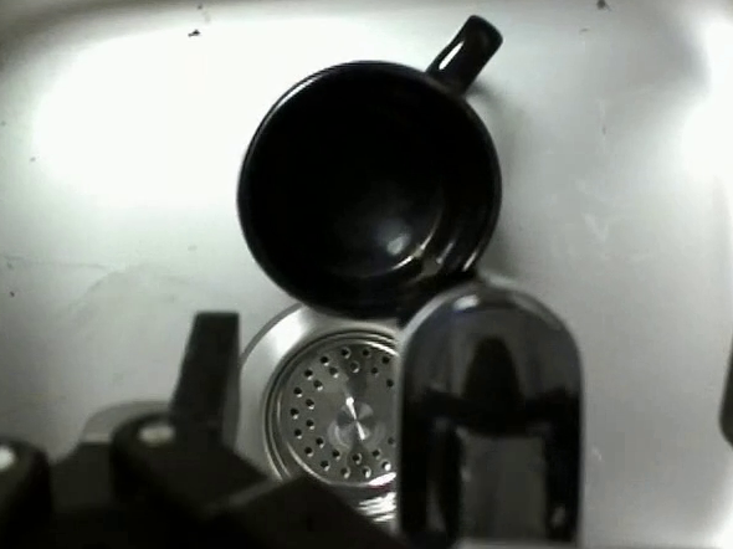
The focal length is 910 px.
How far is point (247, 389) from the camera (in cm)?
43.0
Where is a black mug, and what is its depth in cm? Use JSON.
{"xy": [372, 174], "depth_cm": 38.1}
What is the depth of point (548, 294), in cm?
41.5
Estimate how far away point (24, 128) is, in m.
0.422
